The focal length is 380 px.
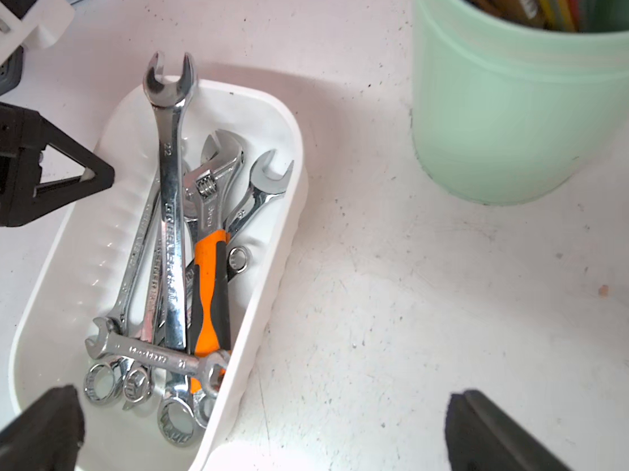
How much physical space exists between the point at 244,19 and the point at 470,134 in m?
0.256

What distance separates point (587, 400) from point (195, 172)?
28.8 cm

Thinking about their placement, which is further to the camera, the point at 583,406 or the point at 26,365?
the point at 26,365

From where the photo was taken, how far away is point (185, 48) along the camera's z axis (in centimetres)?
35.1

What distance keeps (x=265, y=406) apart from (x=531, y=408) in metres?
0.159

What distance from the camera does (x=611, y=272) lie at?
0.245 m

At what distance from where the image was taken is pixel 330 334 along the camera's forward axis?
270 millimetres

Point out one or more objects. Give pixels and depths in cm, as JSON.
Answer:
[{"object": "box", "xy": [90, 262], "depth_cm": 29.1}]

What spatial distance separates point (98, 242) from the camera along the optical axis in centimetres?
29.4

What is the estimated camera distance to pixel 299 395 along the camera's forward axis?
26.7cm

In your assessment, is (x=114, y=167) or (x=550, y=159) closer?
(x=550, y=159)

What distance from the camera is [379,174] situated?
28.5cm

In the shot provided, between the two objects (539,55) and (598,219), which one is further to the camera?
(598,219)

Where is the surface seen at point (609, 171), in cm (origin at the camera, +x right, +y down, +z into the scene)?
(18.1, -3.9, 25.5)

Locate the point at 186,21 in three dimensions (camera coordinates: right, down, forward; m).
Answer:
(-0.131, -0.203, 0.358)

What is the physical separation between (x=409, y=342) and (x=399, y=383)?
0.079 feet

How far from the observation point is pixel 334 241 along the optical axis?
0.925 ft

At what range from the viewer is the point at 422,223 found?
27.2cm
